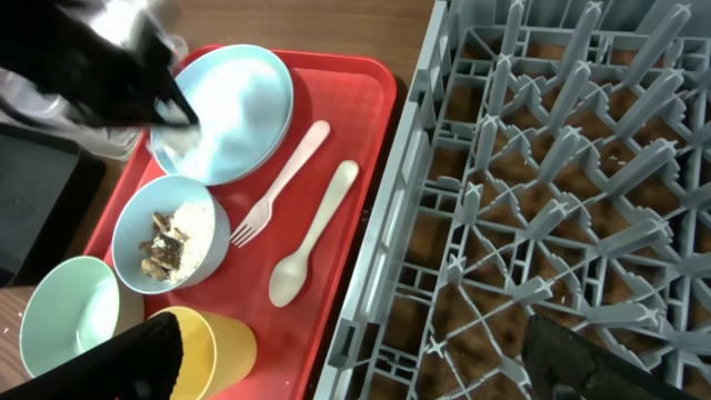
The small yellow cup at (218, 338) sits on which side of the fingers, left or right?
My answer: left.
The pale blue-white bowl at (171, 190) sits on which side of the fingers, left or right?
My answer: left.
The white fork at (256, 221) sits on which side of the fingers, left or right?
My answer: left.
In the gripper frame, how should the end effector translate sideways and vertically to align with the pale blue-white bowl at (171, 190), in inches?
The gripper should go 7.5 in left and 3.0 in down.
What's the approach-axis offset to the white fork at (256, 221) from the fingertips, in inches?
The white fork at (256, 221) is 9.9 in ahead.
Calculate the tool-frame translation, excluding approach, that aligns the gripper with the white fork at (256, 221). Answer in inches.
Aligning the claw with the white fork at (256, 221) in gripper coordinates takes 3.9 in left and 4.0 in down.
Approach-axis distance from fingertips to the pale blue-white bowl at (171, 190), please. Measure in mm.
Around 272 mm forward.
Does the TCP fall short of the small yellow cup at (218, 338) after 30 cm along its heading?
no
